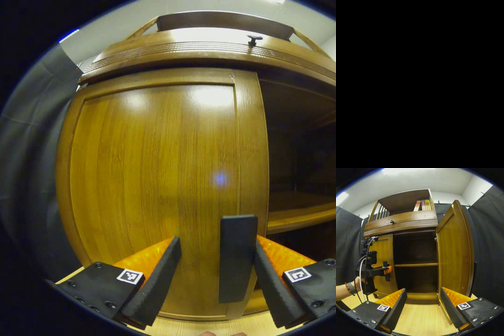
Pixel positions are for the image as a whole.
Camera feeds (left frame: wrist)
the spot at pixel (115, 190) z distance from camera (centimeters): 15.8
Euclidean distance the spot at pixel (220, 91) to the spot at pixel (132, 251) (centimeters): 23.3
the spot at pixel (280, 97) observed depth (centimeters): 16.1
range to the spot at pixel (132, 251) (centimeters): 15.2
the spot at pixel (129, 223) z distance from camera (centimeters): 15.3
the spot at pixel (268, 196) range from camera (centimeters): 12.3
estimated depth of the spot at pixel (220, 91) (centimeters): 13.9
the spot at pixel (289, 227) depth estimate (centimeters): 12.7
